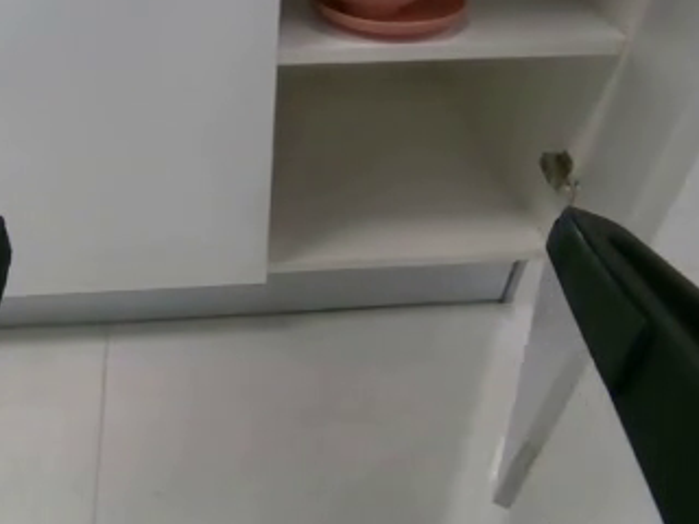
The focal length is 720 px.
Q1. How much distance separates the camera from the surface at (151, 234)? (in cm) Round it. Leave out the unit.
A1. 81

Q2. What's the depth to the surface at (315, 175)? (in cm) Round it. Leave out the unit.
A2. 102

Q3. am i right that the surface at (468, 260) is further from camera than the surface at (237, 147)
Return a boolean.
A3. true

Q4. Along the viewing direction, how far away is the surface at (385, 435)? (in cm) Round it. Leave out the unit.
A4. 87

